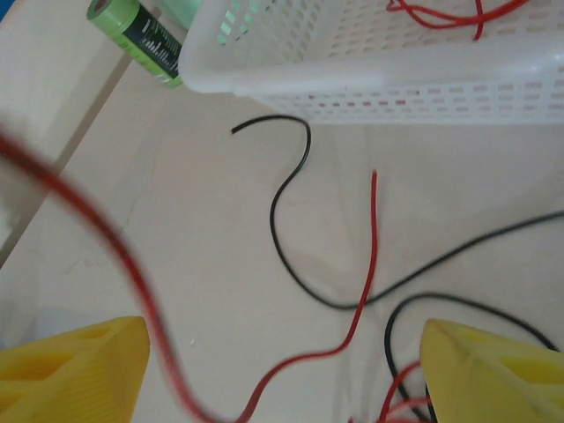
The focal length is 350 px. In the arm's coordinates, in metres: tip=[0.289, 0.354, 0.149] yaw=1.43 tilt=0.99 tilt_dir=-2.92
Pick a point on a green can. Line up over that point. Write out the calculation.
Green can: pixel (141, 32)
Spot straight below the gripper: (392, 354)
Gap right in the picture ≈ -0.198 m
Gap up in the picture ≈ 0.307 m
Picture right, in the arm's axes = (cos(yaw), sin(yaw)) = (cos(1.43), sin(1.43)) = (0.140, 0.990)
Picture up, in the arm's axes = (-sin(yaw), cos(yaw)) = (-0.990, 0.140)
Move = gap right × picture right + gap up × picture up = -0.198 × (0.140, 0.990) + 0.307 × (-0.990, 0.140) = (-0.332, -0.153) m
Target = tip + move = (0.289, 0.354) + (-0.332, -0.153) = (-0.043, 0.201) m
Length of the move = √((-0.332)² + (-0.153)²) = 0.366 m
Lined up before the move (within 0.02 m)? 0.366 ≥ 0.02, so no
